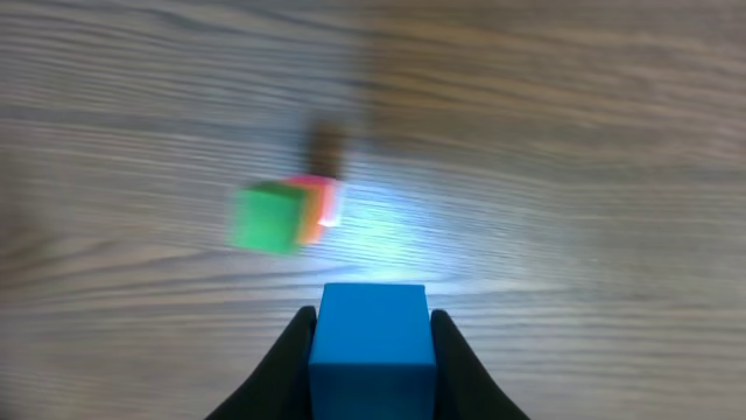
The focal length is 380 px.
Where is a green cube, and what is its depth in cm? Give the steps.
Position in the image: (271, 205)
Edges: (262, 251), (274, 182)
Span in the image = sqrt((274 - 262)^2 + (251 - 182)^2) = 70 px
True span: about 3.1 cm
Distance = focal length * true span / span in the image = 380 * 3.1 / 70 = 16.8 cm
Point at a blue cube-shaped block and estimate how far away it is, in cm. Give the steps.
Position in the image: (371, 363)
Edges: (311, 351), (433, 351)
Span in the image = 433 - 311 = 122 px
True span: about 2.4 cm
Distance = focal length * true span / span in the image = 380 * 2.4 / 122 = 7.5 cm
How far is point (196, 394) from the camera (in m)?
0.31
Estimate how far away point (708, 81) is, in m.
0.23
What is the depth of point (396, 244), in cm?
26.8
